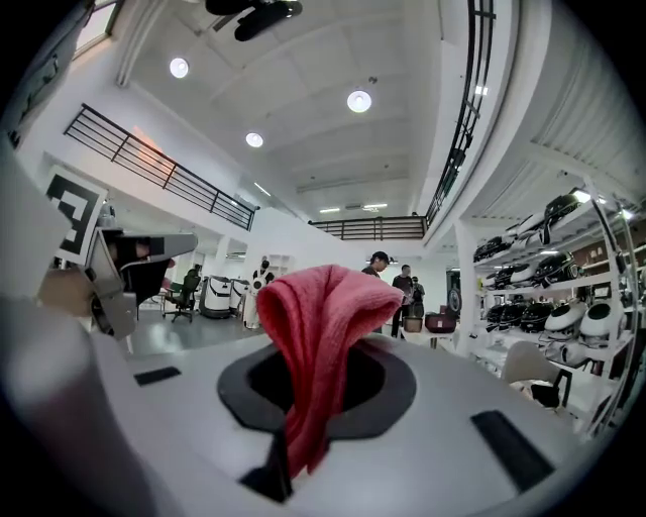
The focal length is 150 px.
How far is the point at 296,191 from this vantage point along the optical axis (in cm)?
699.9

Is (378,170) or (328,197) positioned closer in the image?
(378,170)

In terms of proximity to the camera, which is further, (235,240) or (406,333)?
(235,240)

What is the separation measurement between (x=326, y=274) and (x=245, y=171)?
624.2 cm

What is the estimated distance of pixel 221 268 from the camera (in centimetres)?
423.5

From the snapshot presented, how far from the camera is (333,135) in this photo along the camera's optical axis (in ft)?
13.939

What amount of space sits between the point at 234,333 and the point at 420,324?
10.817 feet

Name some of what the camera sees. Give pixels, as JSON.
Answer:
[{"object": "cloth", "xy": [318, 314]}]

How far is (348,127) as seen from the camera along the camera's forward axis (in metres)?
3.915

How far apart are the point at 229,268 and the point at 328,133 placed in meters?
5.789

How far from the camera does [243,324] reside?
3442 millimetres

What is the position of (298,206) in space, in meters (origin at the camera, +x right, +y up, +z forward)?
(-1.154, 2.272, 7.232)

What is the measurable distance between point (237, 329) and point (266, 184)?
17.029 ft

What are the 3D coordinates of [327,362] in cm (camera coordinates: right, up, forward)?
(0.3, -5.7, 6.9)

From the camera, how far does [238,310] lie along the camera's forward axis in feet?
13.033

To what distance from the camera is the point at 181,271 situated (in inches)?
172.17

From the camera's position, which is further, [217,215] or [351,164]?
[351,164]

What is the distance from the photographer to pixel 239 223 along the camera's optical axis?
4815 millimetres
